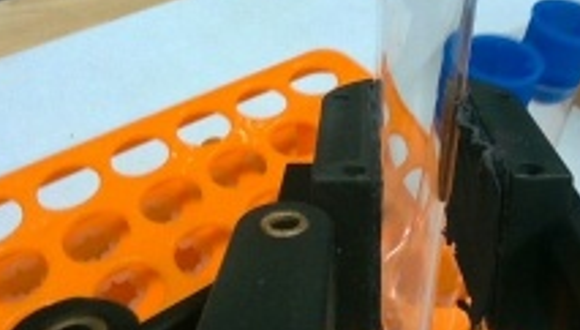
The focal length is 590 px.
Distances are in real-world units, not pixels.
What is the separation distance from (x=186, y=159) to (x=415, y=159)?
0.399ft

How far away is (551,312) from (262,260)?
0.131 ft

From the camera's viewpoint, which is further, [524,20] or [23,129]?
[524,20]

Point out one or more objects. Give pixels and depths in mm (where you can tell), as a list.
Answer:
- clear blue-capped test tube [423,58]
- orange plastic rack [55,246]: 170 mm

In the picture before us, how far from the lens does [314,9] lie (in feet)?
1.123

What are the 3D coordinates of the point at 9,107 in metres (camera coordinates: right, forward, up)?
(-0.129, 0.287, 0.027)

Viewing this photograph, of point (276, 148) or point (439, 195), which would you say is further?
point (276, 148)

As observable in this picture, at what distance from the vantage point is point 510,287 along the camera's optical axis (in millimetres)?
78

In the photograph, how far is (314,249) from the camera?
6.8cm

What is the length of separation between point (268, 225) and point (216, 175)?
118 mm

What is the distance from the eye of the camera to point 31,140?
0.271 metres

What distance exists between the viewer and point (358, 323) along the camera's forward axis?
0.086 metres

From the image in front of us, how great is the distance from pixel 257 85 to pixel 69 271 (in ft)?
0.289

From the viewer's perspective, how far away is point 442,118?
76 millimetres

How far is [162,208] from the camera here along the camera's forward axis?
0.600 ft

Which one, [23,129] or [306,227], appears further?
[23,129]

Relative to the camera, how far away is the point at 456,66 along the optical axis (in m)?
0.071

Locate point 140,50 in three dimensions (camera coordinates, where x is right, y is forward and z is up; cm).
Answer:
(-7.8, 31.6, 6.1)
